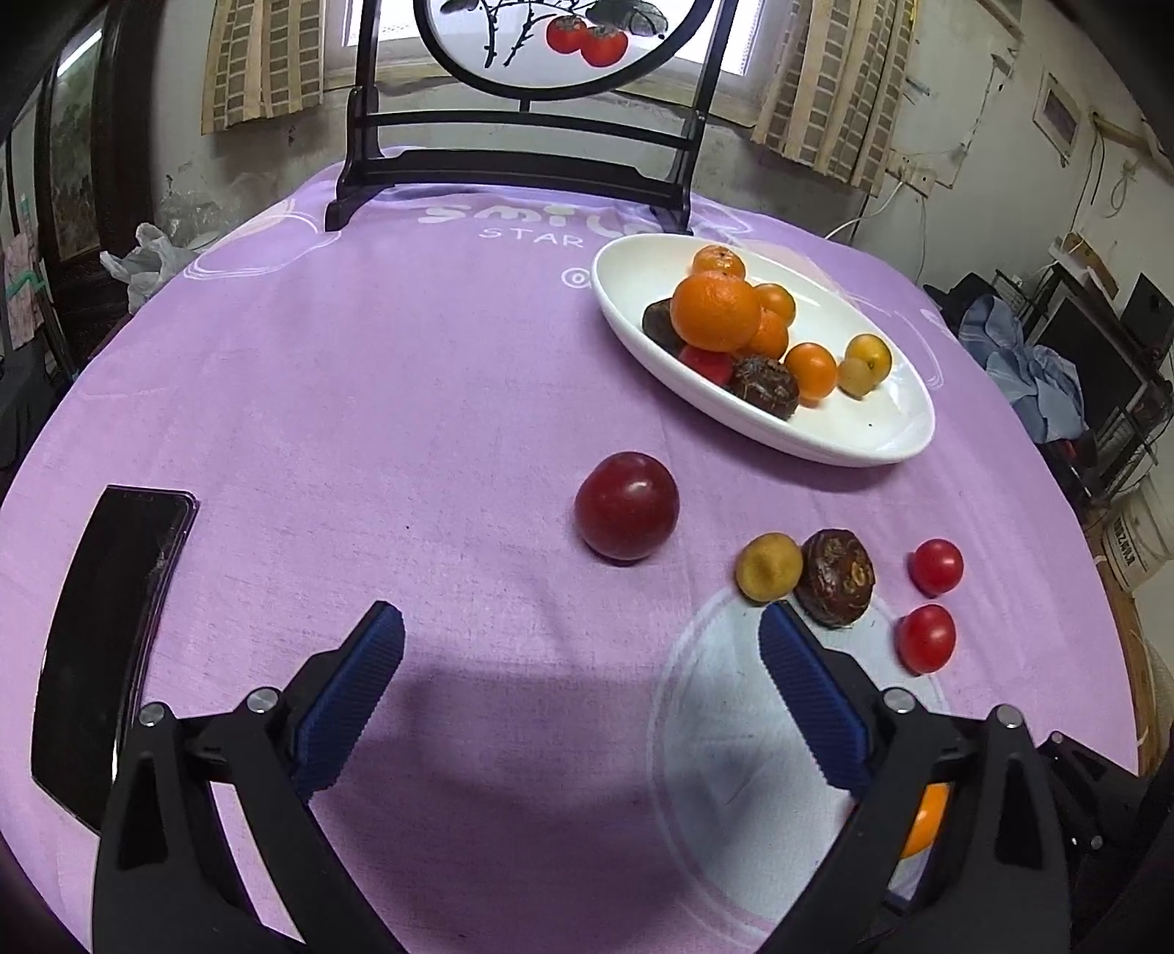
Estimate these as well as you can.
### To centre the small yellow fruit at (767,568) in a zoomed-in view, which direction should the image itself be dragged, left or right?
Left

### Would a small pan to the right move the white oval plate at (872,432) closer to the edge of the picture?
No

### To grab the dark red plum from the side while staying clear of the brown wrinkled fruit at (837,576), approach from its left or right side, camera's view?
Left

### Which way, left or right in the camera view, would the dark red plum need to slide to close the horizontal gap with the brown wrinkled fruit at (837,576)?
Right

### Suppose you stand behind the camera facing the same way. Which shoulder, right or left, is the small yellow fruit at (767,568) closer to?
Right

